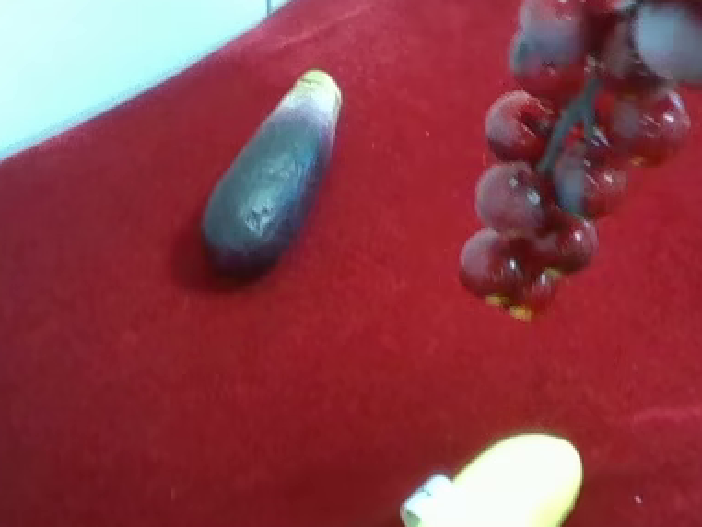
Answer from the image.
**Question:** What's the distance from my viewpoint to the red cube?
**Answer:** I can't find the red cube in this picture.

**Question:** Give a pixel on the whole eggplant, and its distance along the optical axis in cm.
**Answer:** (268, 185), 54 centimeters

**Question:** Kindly provide the distance between the surface at (529, 153) and the surface at (452, 216).
**Answer:** 32 centimeters.

